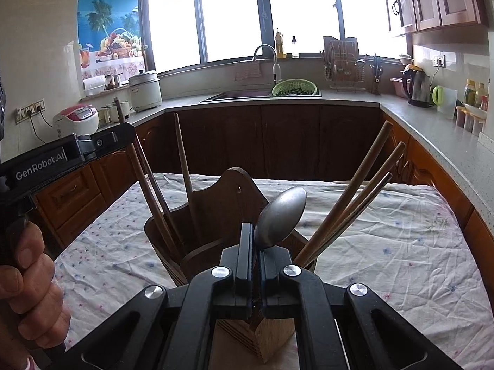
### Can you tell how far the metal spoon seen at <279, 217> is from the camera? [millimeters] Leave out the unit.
102

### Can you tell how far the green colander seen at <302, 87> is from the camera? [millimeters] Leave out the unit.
1405

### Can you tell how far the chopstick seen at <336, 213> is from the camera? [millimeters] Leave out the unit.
107

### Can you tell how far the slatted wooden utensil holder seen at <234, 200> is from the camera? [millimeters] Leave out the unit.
174

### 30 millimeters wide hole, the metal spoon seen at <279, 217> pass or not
Yes.

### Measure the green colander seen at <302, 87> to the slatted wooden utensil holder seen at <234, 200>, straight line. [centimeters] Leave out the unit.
142.7

